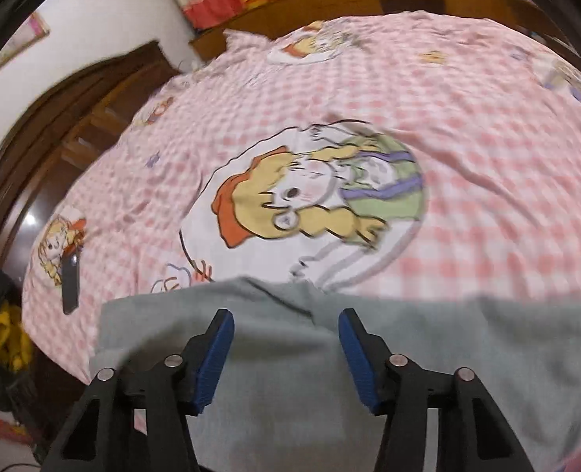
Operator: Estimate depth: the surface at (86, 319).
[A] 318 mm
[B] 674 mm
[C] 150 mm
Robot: A
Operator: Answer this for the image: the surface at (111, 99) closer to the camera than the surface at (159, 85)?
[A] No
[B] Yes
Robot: B
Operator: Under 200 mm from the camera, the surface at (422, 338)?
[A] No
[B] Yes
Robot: B
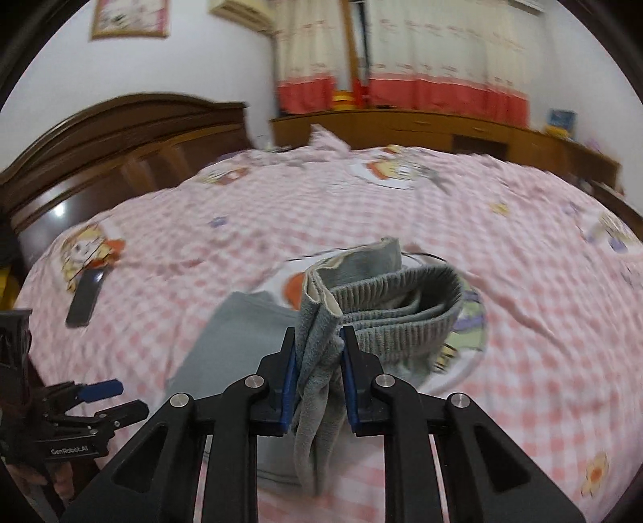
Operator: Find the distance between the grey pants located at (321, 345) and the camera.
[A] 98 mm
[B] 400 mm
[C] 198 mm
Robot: A
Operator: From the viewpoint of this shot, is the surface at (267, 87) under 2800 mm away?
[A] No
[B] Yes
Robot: B
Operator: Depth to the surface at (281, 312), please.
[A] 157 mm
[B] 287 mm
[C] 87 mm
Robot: B
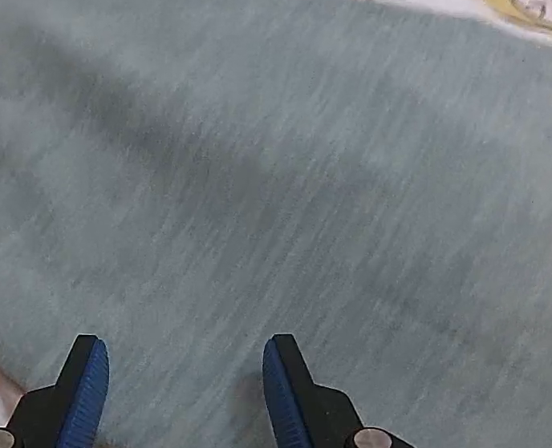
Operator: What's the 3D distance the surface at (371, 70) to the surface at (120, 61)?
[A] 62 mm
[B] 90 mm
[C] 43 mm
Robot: B
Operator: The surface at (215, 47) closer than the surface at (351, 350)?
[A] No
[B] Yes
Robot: A
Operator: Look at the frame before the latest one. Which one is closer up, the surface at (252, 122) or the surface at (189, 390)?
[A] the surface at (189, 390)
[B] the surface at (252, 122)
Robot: A
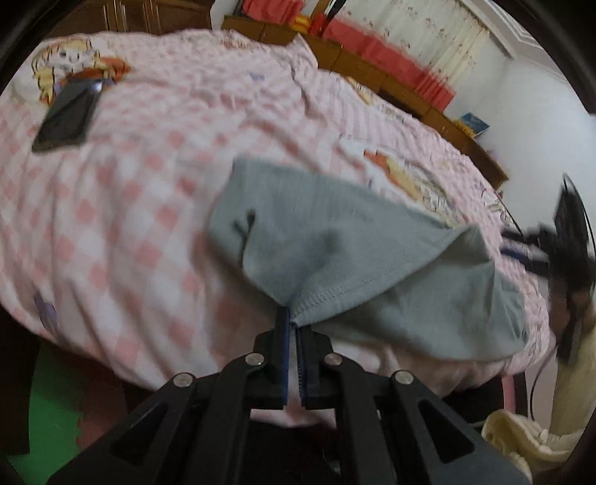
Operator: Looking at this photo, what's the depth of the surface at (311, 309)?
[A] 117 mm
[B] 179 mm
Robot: A
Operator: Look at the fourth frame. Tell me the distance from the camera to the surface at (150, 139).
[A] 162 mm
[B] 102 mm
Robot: A
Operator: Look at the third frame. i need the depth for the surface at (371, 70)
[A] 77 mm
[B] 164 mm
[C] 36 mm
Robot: B
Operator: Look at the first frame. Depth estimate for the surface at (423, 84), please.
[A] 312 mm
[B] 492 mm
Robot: A
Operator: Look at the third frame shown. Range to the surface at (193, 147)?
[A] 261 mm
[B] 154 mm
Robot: B
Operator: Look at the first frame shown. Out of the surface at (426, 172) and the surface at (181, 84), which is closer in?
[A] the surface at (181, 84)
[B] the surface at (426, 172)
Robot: B
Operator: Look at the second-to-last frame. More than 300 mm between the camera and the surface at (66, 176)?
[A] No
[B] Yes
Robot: A
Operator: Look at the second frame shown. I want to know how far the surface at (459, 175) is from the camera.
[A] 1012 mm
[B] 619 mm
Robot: B
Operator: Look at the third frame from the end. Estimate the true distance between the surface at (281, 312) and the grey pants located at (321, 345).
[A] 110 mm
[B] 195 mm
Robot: B
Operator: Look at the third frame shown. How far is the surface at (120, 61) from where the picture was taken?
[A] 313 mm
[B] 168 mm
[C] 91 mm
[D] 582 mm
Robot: B
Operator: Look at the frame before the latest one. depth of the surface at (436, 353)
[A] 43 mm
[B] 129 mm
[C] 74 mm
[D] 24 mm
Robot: B
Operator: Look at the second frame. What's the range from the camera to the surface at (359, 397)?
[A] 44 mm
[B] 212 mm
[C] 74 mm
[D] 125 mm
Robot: C
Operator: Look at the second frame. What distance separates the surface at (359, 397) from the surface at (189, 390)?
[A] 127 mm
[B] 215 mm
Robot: B
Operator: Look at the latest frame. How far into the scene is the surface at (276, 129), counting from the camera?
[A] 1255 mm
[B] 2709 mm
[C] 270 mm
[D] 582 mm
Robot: C
